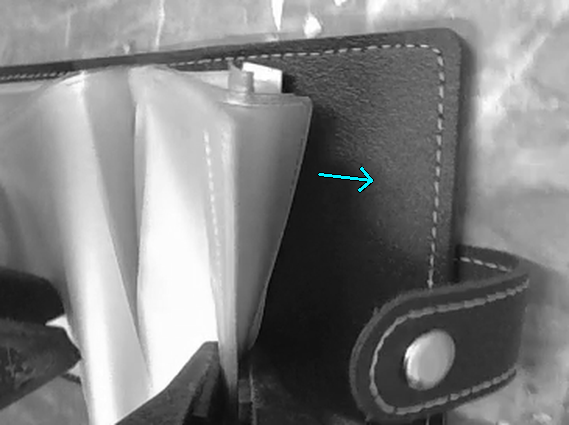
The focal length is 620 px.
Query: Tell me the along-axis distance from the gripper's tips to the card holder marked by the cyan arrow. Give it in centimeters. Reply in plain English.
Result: 1.4 centimetres in the pointing direction.
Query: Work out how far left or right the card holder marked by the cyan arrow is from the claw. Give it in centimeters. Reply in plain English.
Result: My estimate is 2.6 centimetres to the right.
